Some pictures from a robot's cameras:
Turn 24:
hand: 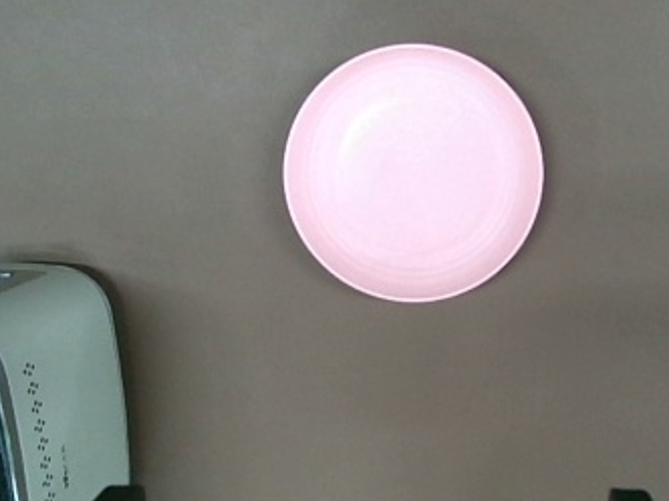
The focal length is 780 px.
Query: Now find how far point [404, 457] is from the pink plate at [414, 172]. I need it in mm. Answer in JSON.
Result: {"value_mm": 245}
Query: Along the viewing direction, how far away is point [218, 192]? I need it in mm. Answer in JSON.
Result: {"value_mm": 649}
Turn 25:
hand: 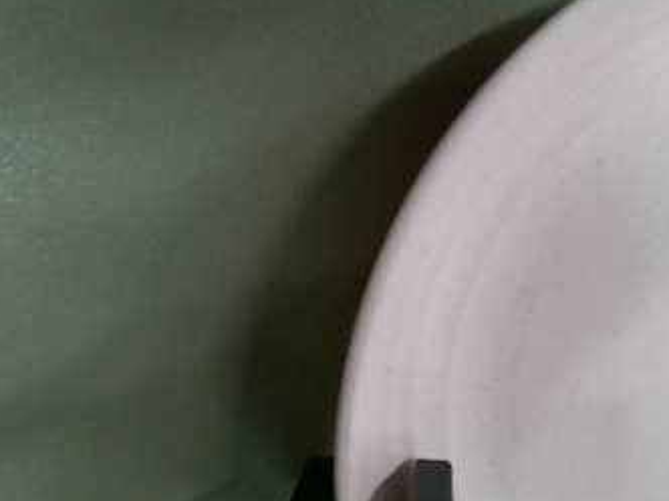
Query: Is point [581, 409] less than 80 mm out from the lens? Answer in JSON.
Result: {"value": false}
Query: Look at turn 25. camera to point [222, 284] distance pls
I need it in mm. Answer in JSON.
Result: {"value_mm": 155}
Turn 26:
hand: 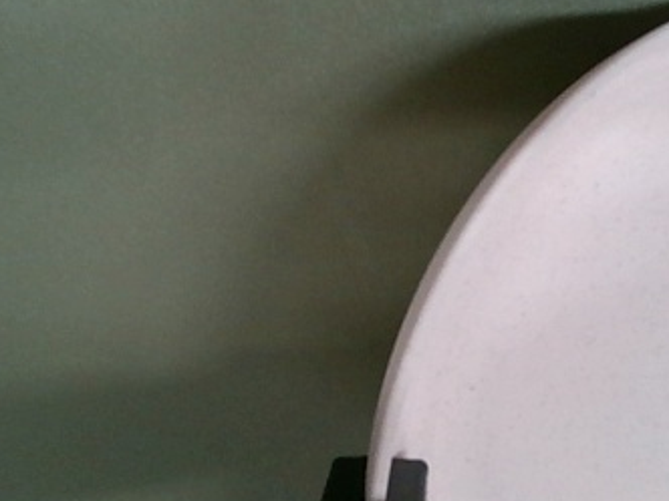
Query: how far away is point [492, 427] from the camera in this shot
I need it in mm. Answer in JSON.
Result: {"value_mm": 188}
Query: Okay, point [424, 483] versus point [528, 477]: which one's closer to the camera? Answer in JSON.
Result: {"value": "point [424, 483]"}
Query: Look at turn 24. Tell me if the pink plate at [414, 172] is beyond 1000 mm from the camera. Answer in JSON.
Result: {"value": false}
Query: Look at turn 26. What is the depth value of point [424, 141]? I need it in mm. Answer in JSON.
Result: {"value_mm": 190}
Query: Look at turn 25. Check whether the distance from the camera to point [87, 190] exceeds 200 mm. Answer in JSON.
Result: {"value": false}
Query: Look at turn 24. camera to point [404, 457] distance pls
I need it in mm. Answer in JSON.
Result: {"value_mm": 667}
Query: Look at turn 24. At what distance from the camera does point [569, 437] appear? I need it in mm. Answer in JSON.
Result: {"value_mm": 643}
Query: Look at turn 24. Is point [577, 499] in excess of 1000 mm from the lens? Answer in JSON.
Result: {"value": false}
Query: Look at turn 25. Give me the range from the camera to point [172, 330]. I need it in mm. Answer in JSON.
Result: {"value_mm": 156}
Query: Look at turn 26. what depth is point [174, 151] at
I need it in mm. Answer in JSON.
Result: {"value_mm": 184}
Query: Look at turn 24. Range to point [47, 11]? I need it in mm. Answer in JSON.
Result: {"value_mm": 641}
